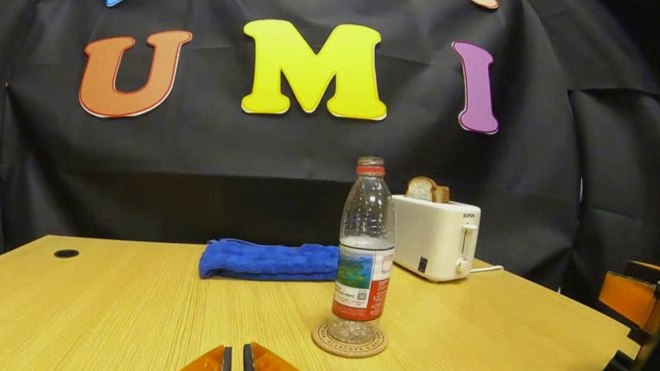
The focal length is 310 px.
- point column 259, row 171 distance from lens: 68 cm.
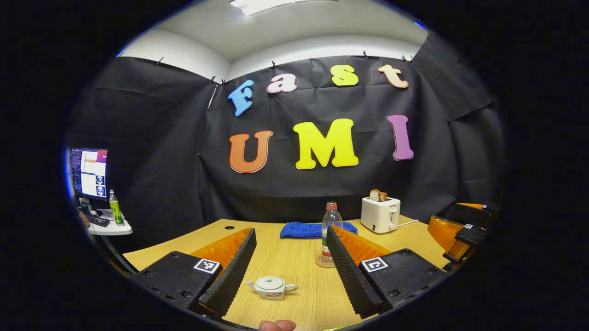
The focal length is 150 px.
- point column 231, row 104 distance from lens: 103 cm.
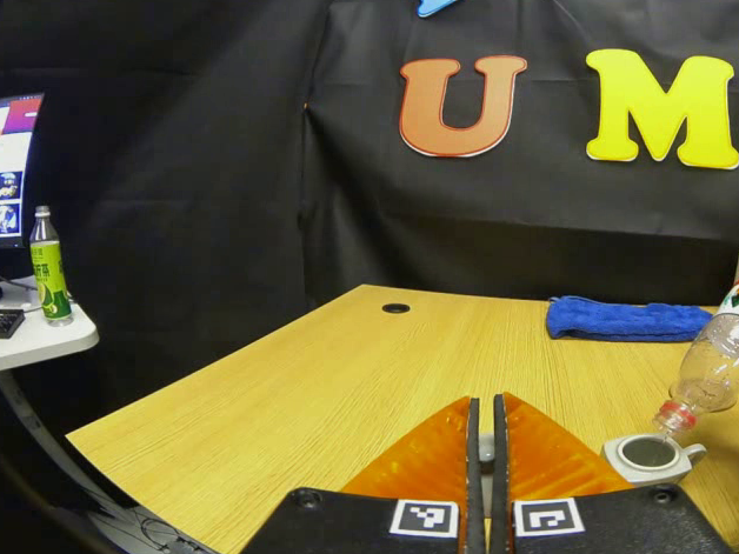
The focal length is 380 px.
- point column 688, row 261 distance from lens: 56 cm.
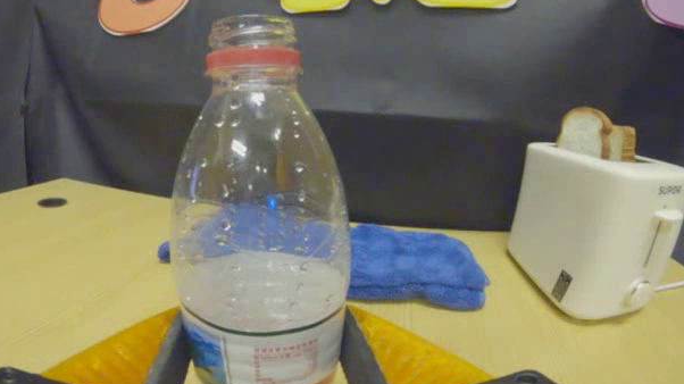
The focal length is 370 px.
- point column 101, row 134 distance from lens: 67 cm.
